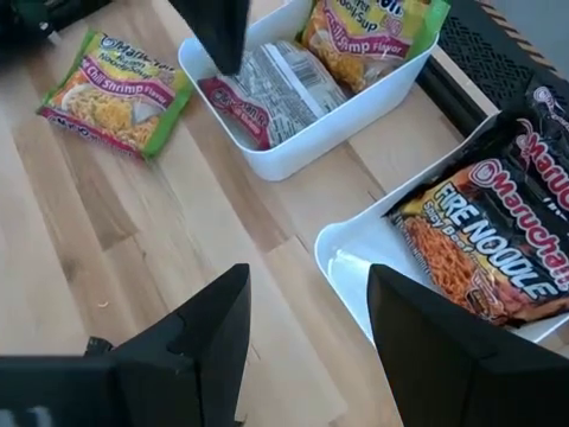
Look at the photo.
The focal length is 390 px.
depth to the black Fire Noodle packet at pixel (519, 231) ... 261 mm
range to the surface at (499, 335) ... 66 mm
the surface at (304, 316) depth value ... 341 mm
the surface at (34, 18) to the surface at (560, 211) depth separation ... 181 mm
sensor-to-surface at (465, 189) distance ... 287 mm
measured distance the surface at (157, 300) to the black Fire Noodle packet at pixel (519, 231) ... 301 mm
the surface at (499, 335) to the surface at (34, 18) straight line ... 544 mm
